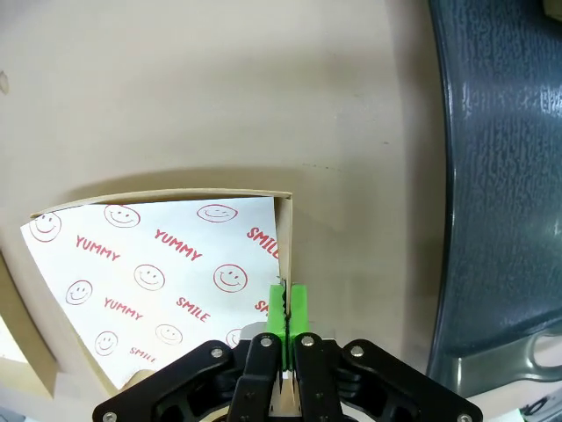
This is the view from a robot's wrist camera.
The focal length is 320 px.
Q1. Which object has the greater depth, the spot at (392, 53) or the spot at (307, 234)?
A1. the spot at (307, 234)

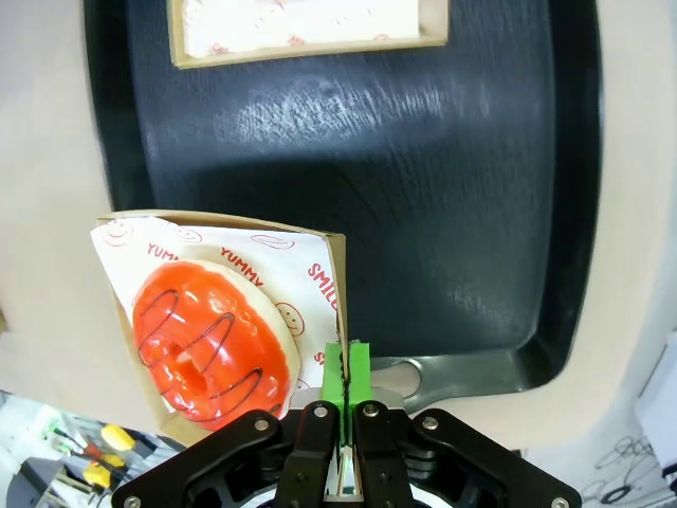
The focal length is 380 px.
Q2. Which object has the greater depth, the spot at (215, 483) or the paper-lined box @ (317, 265)?
A2. the paper-lined box @ (317, 265)

